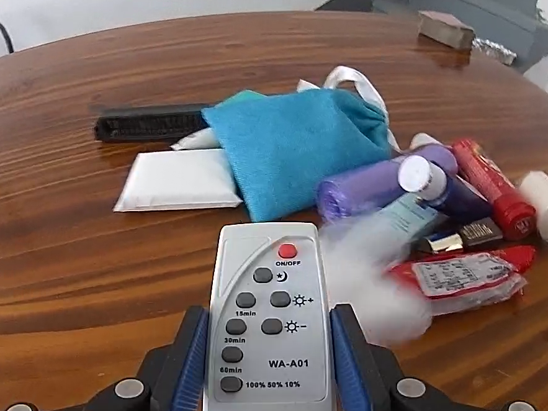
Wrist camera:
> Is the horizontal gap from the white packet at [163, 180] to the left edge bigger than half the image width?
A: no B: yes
A
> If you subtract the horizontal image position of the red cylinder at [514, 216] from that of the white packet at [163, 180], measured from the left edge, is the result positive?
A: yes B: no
B
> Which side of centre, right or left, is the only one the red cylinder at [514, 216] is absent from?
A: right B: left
B
